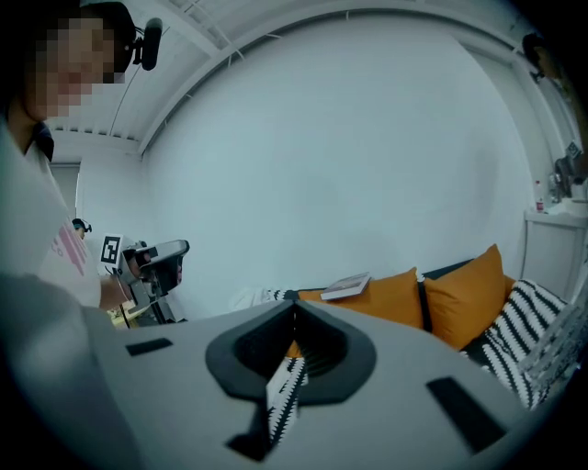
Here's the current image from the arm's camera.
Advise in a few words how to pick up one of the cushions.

Pinch a corner and lift.

is the spot at pixel (179, 182) more distant from the lens than the book at (345, 286)
(yes/no)

yes

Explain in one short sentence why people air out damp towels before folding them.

Drying them first keeps them from smelling musty or growing mould.

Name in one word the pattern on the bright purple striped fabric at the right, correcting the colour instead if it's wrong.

Black-and-white

What depth does the camera see the spot at pixel (296, 270) at in mm? Tell me briefly.

737 mm, roughly.

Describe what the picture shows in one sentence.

A wide-angle view from a gripper shows a white room with a person at the left, their face blurred, and a seat with cushions and patterned fabric against the wall.

